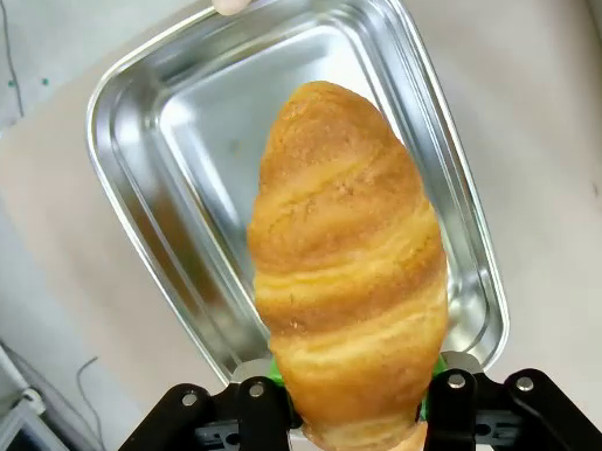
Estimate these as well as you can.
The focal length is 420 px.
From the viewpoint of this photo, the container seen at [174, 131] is 7.7in away.
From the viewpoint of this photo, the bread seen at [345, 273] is 3.9in away.
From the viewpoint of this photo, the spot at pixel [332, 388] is 4.0in away.
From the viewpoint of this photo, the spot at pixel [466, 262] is 8.4in away.
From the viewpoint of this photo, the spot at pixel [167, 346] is 9.5in away.
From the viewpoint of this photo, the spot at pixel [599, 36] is 6.8in away.
